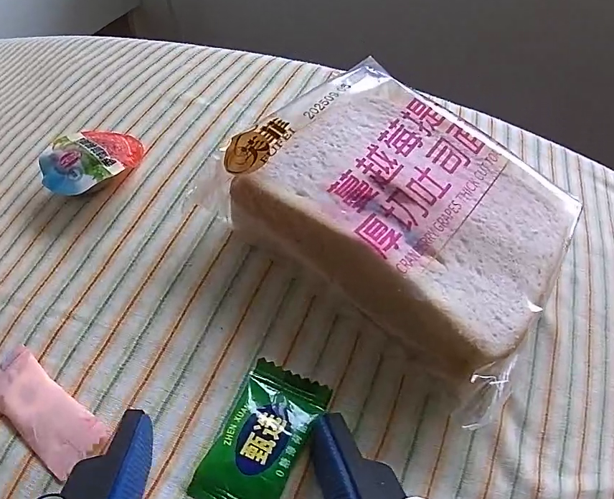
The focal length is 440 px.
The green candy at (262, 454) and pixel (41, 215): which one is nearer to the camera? green candy at (262, 454)
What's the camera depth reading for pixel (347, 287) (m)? 0.131
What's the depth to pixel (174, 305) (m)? 0.141
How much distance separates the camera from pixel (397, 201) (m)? 0.133
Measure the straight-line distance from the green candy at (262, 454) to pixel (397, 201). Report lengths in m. 0.084
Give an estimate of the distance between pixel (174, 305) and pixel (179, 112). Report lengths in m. 0.113
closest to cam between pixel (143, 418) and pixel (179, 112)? pixel (143, 418)
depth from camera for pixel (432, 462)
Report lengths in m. 0.116
